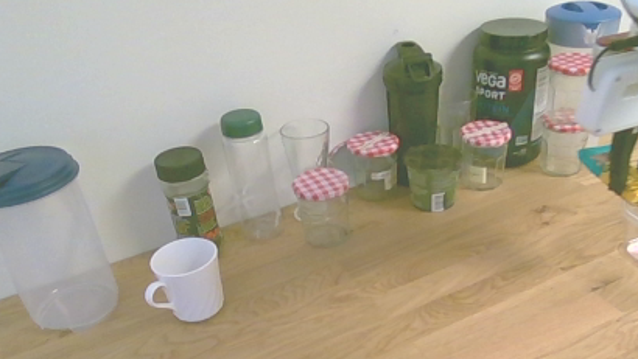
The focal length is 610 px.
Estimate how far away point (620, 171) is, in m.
0.72
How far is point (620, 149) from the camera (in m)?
0.70
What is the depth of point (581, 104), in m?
0.65
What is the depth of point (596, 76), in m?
0.62
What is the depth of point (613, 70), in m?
0.61
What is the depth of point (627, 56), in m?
0.62
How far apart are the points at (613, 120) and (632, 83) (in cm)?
4.0
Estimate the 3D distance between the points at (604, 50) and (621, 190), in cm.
18.9
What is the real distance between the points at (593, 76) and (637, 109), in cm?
7.1
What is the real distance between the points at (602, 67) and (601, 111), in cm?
4.3
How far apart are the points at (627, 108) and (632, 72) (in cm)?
4.1
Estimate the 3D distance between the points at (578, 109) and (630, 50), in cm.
7.4
